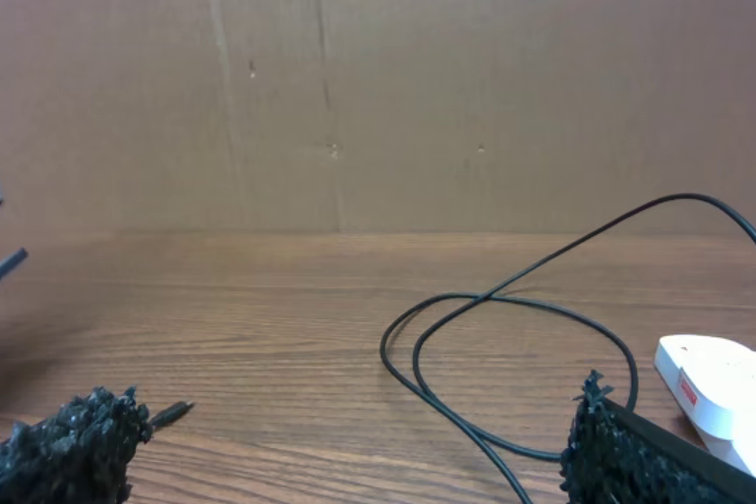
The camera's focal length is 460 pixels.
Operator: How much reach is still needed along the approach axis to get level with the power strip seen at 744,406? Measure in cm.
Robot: 12.5 centimetres
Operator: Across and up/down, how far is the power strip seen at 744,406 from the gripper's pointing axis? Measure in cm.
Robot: right 21.9 centimetres / down 11.5 centimetres
